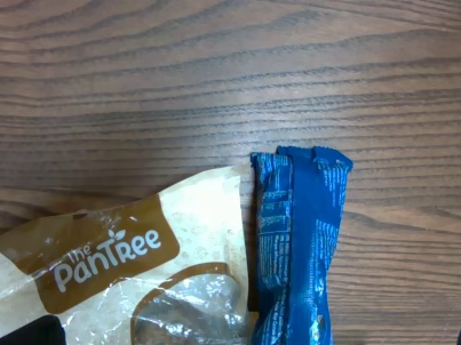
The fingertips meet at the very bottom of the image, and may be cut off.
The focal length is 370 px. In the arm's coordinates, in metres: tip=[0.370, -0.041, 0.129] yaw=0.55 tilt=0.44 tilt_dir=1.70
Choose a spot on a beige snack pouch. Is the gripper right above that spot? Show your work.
Beige snack pouch: pixel (130, 269)
Going straight down, the gripper lands at: (215, 258)
Offset right in the image ≈ -0.043 m
Offset up in the image ≈ -0.003 m
Image right, in the arm's axes = (cos(yaw), sin(yaw)) = (cos(0.55), sin(0.55)) = (0.853, 0.523)
Image up, in the arm's axes = (-sin(yaw), cos(yaw)) = (-0.523, 0.853)
Move = offset right × image right + offset up × image up = -0.043 × (0.853, 0.523) + (-0.003) × (-0.523, 0.853) = (-0.035, -0.025) m
Target = tip + move = (0.370, -0.041) + (-0.035, -0.025) = (0.335, -0.066) m
Distance to move = √((-0.035)² + (-0.025)²) = 0.043 m
Lined up (within 0.02 m)? 0.043 ≥ 0.02, so no
